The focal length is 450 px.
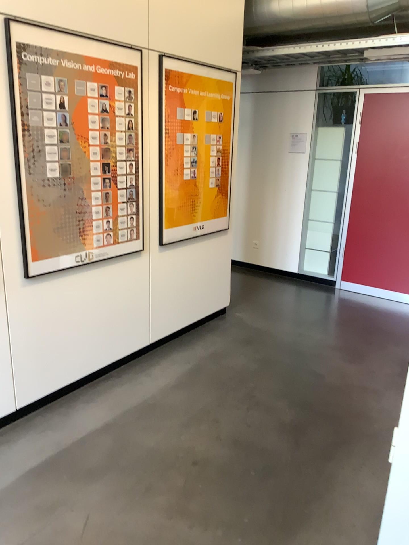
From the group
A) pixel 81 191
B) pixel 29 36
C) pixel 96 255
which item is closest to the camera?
pixel 29 36

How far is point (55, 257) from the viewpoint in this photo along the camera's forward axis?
2613 mm

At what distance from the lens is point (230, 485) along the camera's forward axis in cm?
218

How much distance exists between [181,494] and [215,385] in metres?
1.00

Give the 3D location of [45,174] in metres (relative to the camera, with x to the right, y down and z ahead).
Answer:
(-0.86, -0.50, 2.44)

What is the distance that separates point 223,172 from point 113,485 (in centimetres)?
251

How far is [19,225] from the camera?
94.6 inches

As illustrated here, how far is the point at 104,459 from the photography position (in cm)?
232

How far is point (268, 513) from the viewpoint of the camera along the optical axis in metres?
2.03

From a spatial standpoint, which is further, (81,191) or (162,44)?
(162,44)

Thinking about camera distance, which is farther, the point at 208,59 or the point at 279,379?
the point at 208,59

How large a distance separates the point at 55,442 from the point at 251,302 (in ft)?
8.65

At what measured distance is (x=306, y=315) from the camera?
14.4 ft

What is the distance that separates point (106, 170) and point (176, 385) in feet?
4.85

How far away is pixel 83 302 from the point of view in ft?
9.43

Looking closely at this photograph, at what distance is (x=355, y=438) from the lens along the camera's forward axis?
257 cm

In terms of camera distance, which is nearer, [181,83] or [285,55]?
[181,83]

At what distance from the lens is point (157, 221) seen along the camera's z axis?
3324mm

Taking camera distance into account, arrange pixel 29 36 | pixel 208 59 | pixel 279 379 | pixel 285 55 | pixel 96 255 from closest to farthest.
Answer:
1. pixel 29 36
2. pixel 96 255
3. pixel 279 379
4. pixel 208 59
5. pixel 285 55

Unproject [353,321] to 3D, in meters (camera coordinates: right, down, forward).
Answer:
(1.41, 0.52, 4.26)

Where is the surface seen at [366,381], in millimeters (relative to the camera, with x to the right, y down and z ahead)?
(1147, 808, 3193)

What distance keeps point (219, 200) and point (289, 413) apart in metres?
1.85

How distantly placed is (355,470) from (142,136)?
2359mm
